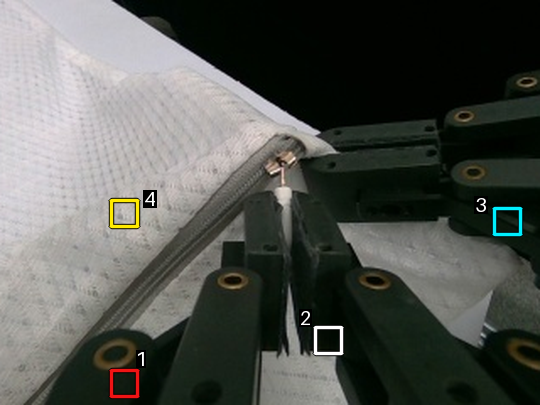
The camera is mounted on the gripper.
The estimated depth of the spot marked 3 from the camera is 12 centimeters.
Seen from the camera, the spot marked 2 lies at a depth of 8 centimeters.
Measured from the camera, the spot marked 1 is 5 centimeters away.
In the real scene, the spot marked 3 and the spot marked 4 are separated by 12 centimeters, point to point.
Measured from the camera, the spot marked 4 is 12 centimeters away.
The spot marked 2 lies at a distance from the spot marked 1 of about 5 centimeters.
